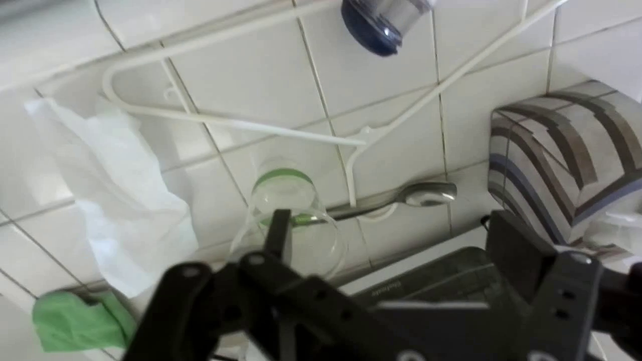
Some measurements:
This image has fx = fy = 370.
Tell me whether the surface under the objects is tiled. Yes, with white tiles.
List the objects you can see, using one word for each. Hanger, spoon, cup, paper, cloth, gripper
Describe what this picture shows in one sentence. A black robotic gripper is over a white tiled surface holding a white plastic hanger, a metal spoon, clear containers, a white sheet of paper or tissue, a green cloth and a striped item.
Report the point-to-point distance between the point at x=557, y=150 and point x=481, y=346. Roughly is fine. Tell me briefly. Just about 27 cm.
